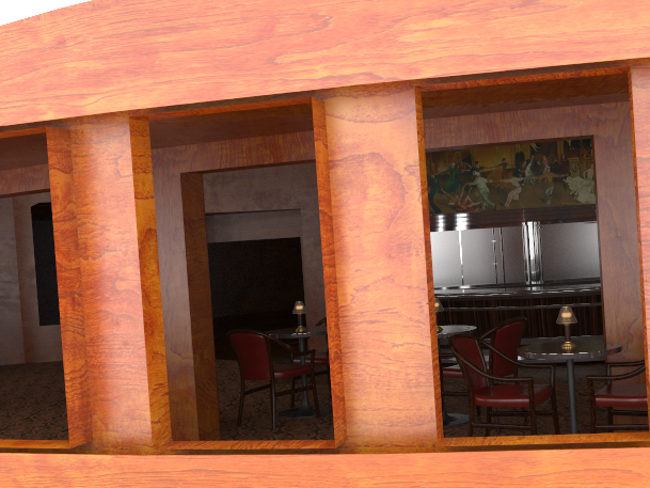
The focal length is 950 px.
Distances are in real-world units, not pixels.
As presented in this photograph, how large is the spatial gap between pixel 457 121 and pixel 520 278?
9.74 meters

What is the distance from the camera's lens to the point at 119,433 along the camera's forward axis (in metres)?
4.42

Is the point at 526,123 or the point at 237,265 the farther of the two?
the point at 237,265

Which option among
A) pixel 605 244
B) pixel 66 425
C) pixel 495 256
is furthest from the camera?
pixel 495 256

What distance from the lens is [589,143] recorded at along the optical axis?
50.5ft

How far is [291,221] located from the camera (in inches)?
626

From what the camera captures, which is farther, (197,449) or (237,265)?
(237,265)

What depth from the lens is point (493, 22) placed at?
142 inches

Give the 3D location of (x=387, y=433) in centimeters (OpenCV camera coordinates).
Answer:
(27, 80, 397)

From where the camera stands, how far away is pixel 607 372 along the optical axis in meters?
5.88

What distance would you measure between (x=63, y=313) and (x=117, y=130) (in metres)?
0.85

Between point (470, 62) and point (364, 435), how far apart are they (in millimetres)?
1603

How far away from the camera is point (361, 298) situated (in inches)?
157

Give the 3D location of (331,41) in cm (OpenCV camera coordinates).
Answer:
(3, -80, 378)

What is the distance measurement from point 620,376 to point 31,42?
11.7 ft

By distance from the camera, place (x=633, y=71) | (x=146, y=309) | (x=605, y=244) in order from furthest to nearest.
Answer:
(x=605, y=244) > (x=146, y=309) > (x=633, y=71)

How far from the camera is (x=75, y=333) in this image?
14.5 ft

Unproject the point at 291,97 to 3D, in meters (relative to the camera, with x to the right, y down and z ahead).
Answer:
(-0.14, -0.62, 4.07)

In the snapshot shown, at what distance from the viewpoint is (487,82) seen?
3.75m

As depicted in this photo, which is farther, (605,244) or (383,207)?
(605,244)

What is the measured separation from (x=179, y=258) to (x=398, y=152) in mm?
3596

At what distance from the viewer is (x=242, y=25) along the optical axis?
3907 millimetres

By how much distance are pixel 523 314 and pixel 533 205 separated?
3173mm
